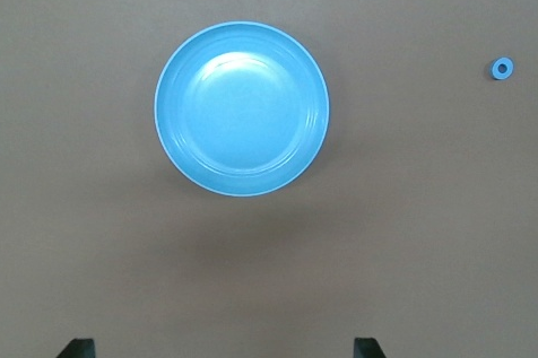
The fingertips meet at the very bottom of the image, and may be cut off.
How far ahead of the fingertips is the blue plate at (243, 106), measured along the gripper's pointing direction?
357 millimeters
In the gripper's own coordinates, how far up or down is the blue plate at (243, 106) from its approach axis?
up 119 millimeters
